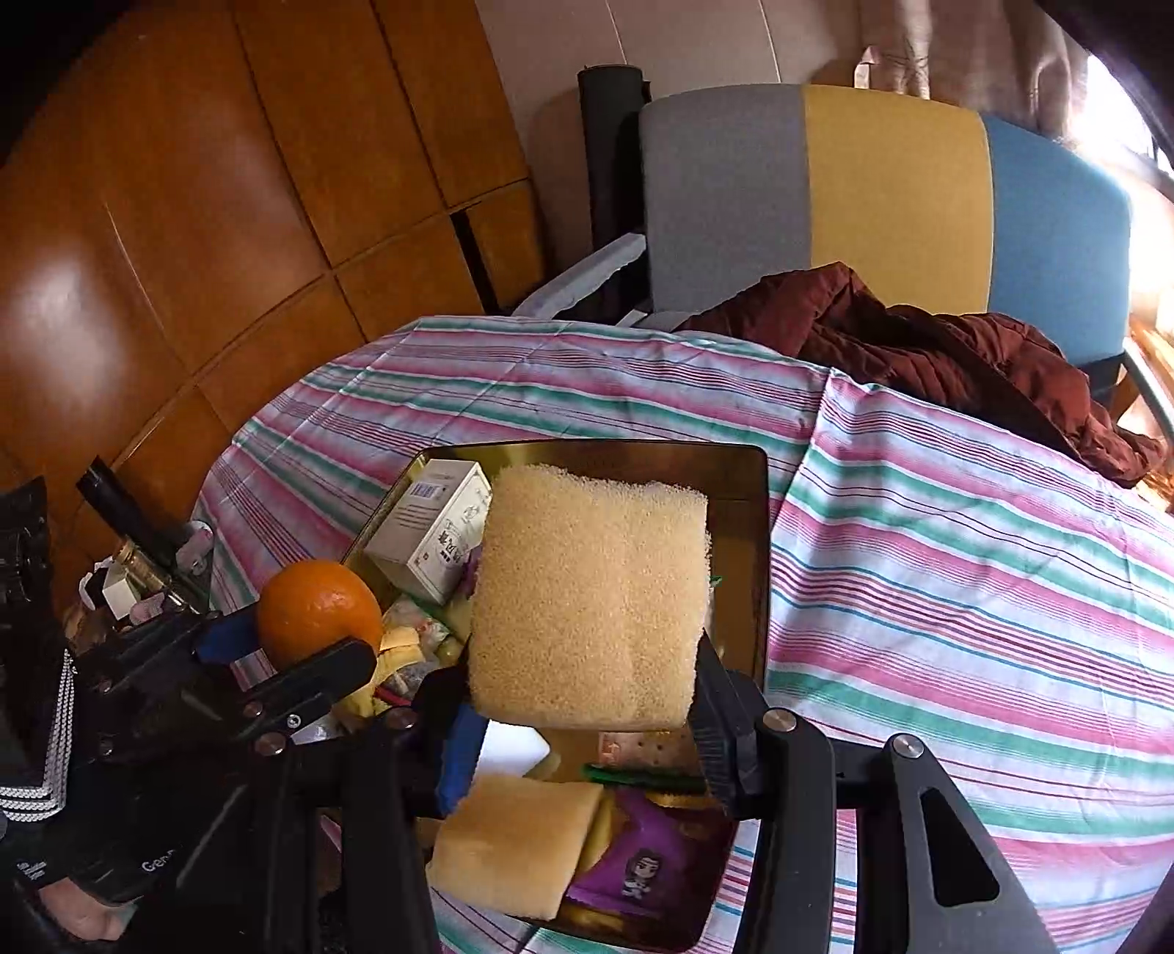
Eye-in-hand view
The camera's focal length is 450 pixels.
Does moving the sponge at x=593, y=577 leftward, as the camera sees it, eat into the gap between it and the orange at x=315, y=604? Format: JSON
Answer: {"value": "yes"}
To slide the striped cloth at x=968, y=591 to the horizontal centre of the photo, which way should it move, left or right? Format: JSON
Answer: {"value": "left"}
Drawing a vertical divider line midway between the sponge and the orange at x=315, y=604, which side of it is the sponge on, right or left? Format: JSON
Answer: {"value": "right"}
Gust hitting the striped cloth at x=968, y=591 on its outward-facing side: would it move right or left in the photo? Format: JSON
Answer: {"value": "left"}
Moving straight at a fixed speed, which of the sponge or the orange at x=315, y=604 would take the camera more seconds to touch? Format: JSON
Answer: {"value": "the orange"}
